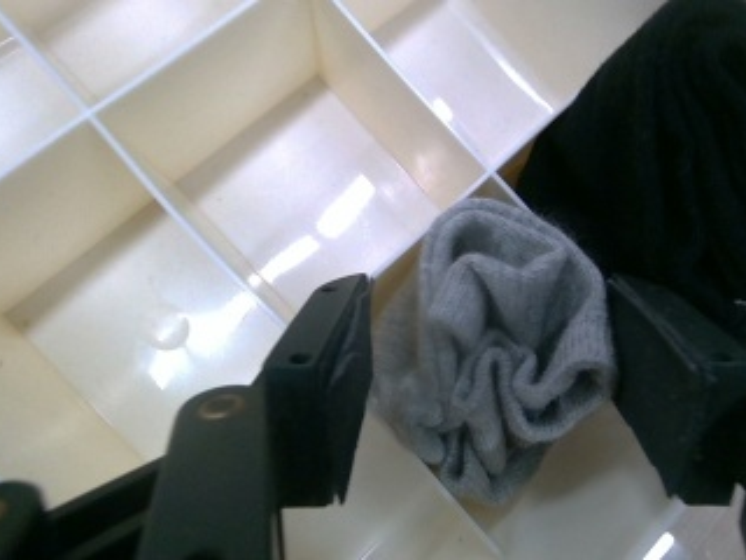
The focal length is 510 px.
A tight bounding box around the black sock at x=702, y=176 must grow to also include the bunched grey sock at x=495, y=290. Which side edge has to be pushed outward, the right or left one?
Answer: left
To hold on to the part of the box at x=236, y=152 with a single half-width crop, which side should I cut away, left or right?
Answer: right
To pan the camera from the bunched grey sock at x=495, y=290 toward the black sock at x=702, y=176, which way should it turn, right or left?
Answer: right
